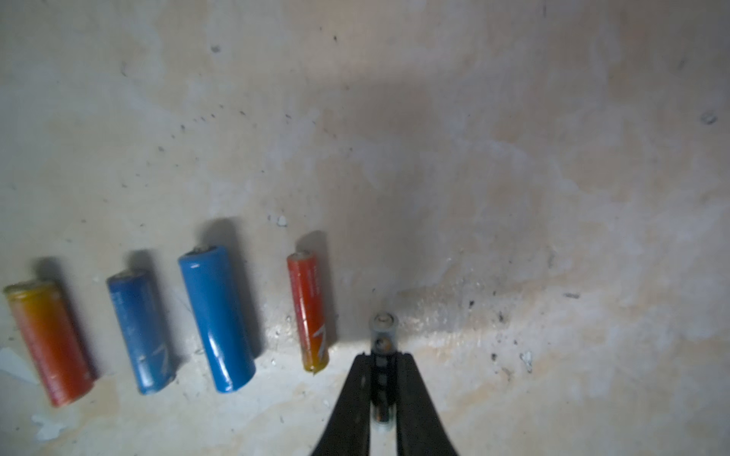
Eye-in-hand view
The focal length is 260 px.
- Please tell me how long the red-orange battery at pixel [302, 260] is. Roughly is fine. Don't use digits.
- Forty-three millimetres.
